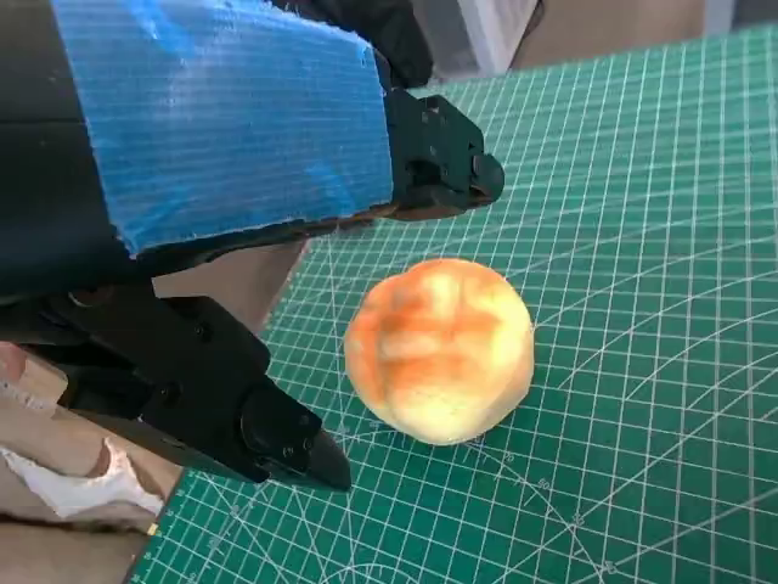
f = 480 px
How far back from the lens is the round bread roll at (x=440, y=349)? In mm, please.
169 mm
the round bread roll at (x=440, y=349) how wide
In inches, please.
2.9 in
